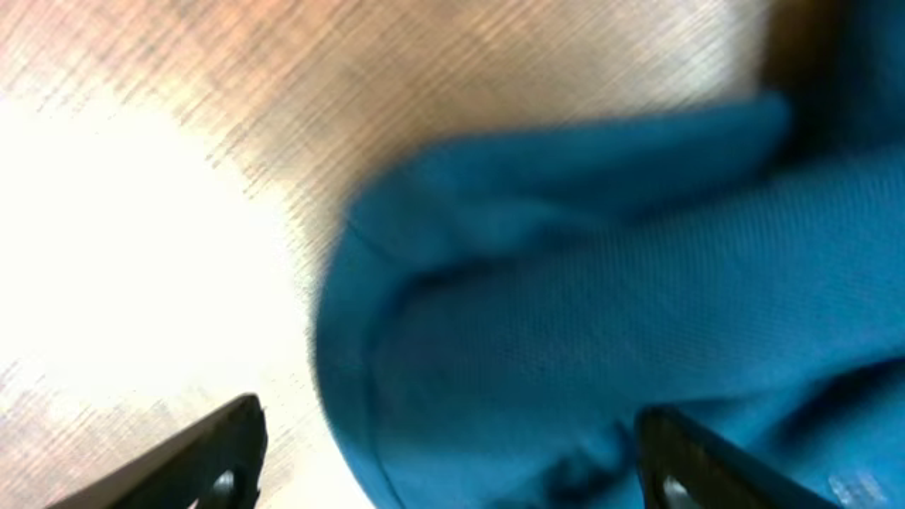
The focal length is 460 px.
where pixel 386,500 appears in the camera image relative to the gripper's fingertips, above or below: below
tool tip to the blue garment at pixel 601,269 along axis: 2 cm
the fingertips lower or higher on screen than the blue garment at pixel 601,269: lower
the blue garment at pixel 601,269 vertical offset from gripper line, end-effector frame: 2 cm up
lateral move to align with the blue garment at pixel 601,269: 3 cm right
